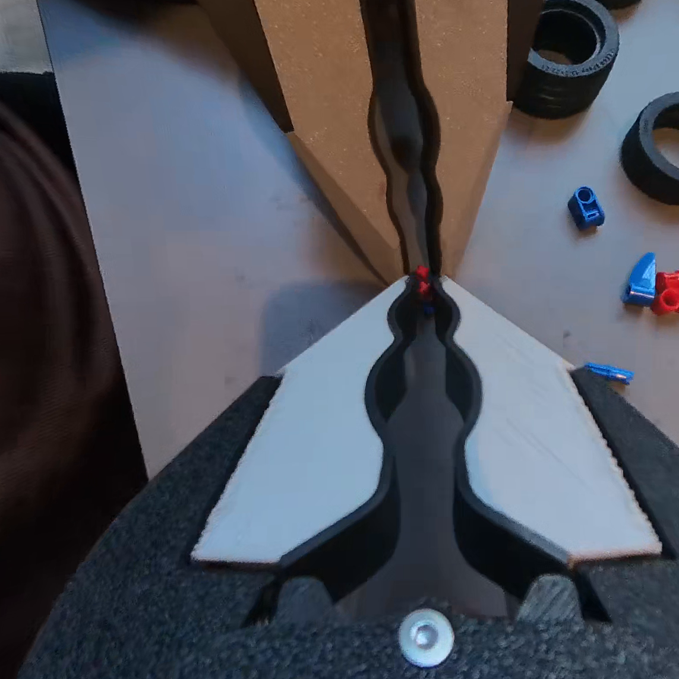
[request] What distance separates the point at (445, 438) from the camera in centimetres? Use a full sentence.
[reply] The photo places the point at (445, 438) at a depth of 15.5 centimeters.
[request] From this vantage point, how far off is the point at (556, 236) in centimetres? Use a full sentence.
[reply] The point at (556, 236) sits 16.7 centimeters from the camera.
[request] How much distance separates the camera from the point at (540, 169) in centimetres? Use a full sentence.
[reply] Relative to the camera, the point at (540, 169) sits at a depth of 17.4 centimeters.
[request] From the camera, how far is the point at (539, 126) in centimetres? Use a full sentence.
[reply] In camera coordinates, the point at (539, 126) has a depth of 17.9 centimeters.
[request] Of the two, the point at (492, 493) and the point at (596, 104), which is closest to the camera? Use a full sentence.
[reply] Between the point at (492, 493) and the point at (596, 104), the one that comes first in depth is the point at (492, 493).
